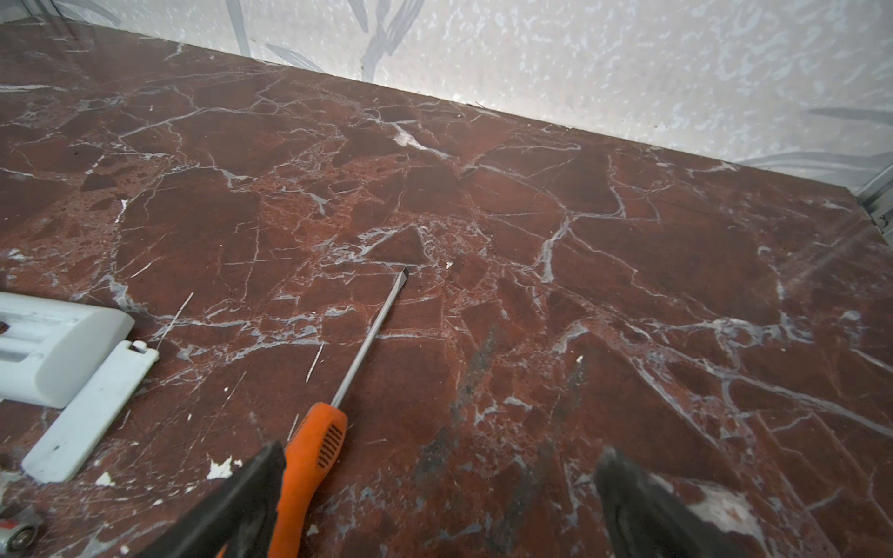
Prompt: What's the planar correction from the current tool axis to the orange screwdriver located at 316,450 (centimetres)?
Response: Left by 5.0 centimetres, then down by 3.5 centimetres.

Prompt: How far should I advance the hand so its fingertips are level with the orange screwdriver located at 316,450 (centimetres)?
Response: Approximately 3.0 centimetres.

